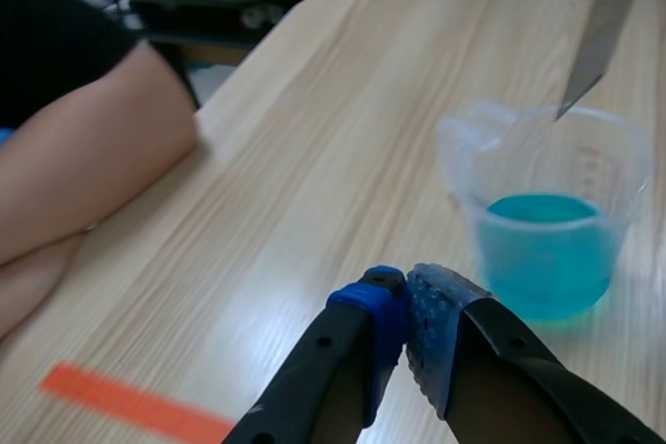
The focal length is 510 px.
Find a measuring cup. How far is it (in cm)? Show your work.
Location: (546, 191)
Edge pixels: (535, 318), (547, 107)
Span in pixels = sqrt((547 - 535)**2 + (318 - 107)**2) = 211 px
Actual span ~ 11.4 cm
Depth = focal length * actual span / span in pixels = 510 * 11.4 / 211 = 27.6 cm
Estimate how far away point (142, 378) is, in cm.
30.7
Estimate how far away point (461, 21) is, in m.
0.538
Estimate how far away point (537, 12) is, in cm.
52.8
